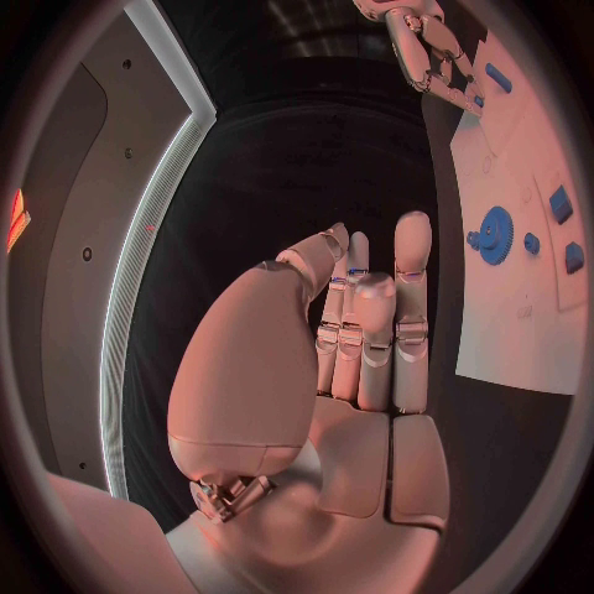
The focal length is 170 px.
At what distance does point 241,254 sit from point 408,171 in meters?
0.789

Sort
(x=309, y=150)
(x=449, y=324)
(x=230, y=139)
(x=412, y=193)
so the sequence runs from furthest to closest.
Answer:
1. (x=230, y=139)
2. (x=309, y=150)
3. (x=412, y=193)
4. (x=449, y=324)

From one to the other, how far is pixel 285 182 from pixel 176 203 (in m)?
0.913

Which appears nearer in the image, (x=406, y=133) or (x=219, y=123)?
(x=406, y=133)

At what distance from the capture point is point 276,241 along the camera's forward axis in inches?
26.17

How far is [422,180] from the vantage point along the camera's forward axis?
0.528m

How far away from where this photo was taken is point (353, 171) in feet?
2.048

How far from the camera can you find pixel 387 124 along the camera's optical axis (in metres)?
0.621

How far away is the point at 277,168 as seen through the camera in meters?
0.746

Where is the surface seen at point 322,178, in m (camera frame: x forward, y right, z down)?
(0.660, 0.103, -0.413)

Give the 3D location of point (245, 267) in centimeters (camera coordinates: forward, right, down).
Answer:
(68.4, -22.2, -10.0)

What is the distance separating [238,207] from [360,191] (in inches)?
22.80

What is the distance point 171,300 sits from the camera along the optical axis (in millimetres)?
782

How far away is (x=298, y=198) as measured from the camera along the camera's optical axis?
0.674m

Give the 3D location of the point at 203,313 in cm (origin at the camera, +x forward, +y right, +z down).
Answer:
(70.1, -43.6, 5.9)

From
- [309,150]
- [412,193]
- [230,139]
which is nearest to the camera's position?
[412,193]

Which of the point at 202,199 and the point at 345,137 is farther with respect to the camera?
the point at 202,199

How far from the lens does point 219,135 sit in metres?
1.031

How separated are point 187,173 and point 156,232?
1.480ft

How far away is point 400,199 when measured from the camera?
1.789 ft

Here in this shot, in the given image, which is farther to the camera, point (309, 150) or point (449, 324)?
point (309, 150)

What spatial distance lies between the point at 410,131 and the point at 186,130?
5.417 ft

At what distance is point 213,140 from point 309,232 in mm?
1184
